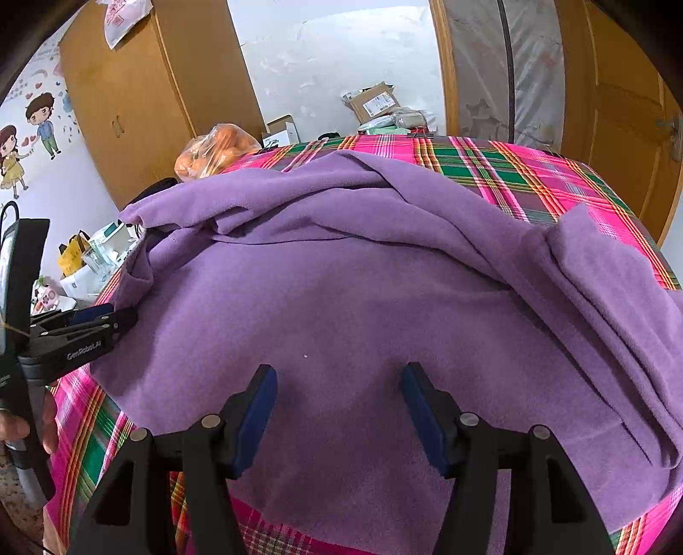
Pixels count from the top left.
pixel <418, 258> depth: 7 inches
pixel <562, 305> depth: 4 inches
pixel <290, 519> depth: 3 inches
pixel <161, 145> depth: 30 inches
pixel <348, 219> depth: 7 inches
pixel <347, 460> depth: 4 inches
